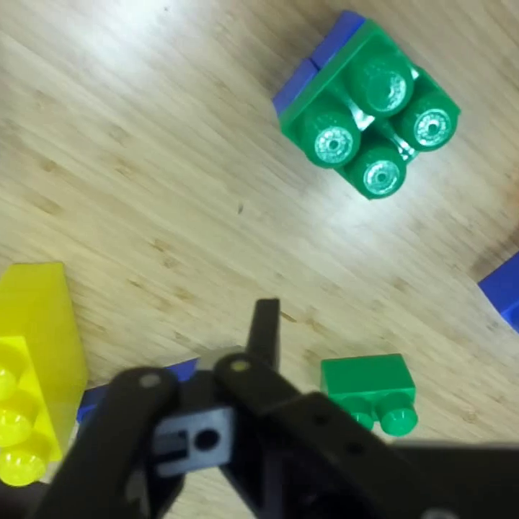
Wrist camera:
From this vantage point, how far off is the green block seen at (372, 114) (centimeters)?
23.7 cm.

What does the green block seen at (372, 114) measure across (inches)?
2.4 in.

